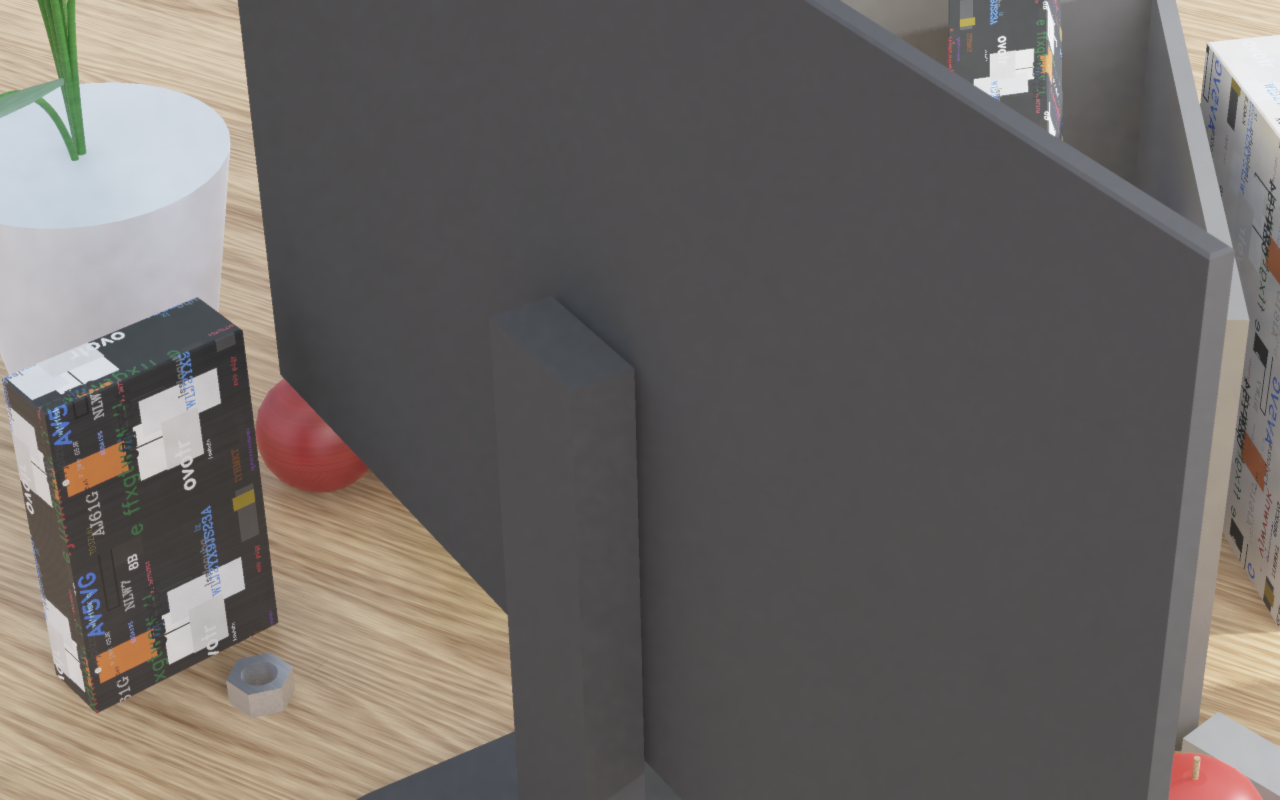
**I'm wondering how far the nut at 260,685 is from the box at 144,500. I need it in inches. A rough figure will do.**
approx. 4 in

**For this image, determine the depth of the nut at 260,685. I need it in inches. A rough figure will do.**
approx. 47 in

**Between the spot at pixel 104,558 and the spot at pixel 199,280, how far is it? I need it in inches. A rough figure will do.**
approx. 9 in

